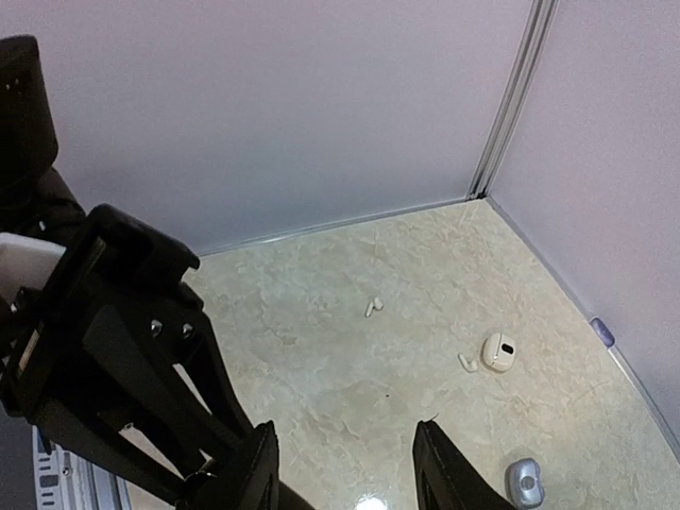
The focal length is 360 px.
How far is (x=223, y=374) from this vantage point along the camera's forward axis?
13.4cm

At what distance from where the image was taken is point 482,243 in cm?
61.3

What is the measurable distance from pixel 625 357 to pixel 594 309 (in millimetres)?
105

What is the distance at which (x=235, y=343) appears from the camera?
1.430ft

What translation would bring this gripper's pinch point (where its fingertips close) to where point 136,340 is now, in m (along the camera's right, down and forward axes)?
(-0.064, -0.026, 0.004)

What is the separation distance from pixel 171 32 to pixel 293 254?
358 millimetres

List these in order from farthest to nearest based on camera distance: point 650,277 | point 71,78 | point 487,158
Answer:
point 487,158 > point 650,277 > point 71,78

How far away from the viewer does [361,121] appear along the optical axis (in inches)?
20.95

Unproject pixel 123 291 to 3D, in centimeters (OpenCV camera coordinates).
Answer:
(-7.2, 1.3, 10.5)

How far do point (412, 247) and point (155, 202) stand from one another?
16.16 inches

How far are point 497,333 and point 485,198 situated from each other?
36.7cm

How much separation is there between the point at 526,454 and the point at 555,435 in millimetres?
56

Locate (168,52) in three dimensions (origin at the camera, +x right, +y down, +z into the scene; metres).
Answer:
(-0.204, -0.237, 0.348)

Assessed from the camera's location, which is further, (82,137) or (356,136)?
(356,136)

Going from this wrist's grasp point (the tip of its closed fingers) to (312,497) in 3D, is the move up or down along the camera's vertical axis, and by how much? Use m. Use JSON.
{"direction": "down", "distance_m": 0.201}

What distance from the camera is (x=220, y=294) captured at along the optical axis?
0.485 m

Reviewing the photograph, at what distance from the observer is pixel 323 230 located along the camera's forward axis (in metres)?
0.607

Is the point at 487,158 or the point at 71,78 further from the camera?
the point at 487,158

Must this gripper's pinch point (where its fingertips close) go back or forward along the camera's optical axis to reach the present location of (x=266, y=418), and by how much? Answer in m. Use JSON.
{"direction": "forward", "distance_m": 0.282}

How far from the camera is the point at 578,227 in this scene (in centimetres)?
54.0

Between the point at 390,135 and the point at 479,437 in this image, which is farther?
the point at 390,135

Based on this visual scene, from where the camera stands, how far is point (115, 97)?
356 millimetres

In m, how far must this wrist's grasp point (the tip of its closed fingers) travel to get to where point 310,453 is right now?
0.309

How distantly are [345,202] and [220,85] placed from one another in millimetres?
308

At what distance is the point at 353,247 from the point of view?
57.5cm

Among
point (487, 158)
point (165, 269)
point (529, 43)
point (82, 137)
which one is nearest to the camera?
point (165, 269)

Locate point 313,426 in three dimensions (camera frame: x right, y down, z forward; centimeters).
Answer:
(-3.1, 19.4, 37.5)
